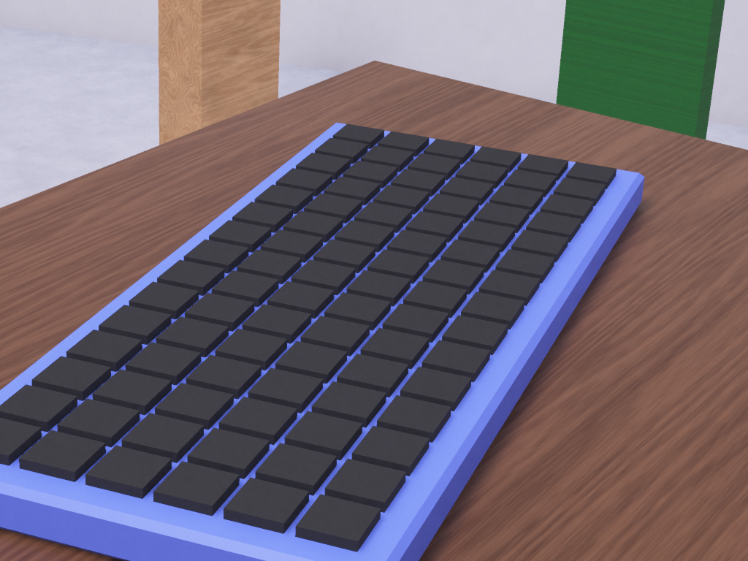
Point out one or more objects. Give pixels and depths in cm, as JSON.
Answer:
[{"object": "keyboard", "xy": [312, 357], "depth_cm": 47.8}]

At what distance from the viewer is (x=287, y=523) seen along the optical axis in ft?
1.31

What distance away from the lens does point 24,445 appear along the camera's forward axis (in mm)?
427

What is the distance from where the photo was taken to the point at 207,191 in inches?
25.19

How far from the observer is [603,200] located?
0.61m

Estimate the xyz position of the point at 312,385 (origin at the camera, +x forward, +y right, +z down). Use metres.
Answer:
(0.463, -0.017, 0.029)

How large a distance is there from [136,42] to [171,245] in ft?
11.49

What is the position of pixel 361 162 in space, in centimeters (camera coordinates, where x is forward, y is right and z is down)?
(62.8, -0.5, -4.5)

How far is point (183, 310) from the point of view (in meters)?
0.51

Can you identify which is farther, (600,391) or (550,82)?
(550,82)

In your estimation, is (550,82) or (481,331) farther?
(550,82)

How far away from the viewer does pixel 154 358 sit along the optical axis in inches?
18.63

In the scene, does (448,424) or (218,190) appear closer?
(448,424)

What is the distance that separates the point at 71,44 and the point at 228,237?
11.585 feet

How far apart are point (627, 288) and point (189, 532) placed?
0.23 meters

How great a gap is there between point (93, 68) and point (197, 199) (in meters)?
3.27

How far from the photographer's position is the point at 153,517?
15.87 inches

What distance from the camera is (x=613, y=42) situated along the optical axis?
1.84 meters
